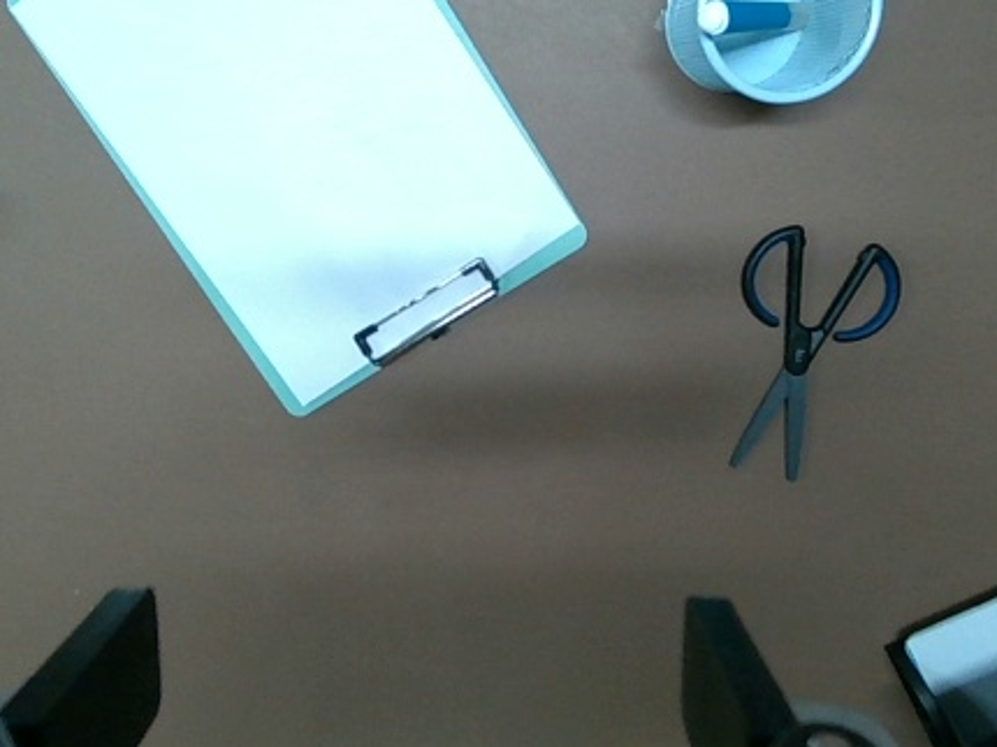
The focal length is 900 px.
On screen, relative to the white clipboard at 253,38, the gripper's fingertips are lower.
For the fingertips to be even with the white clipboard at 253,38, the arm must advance 38.9 centimetres.
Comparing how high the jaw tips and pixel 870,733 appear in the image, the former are higher.
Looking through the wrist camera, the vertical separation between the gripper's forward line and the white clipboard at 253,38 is 16.6 centimetres up.
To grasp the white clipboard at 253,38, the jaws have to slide left.
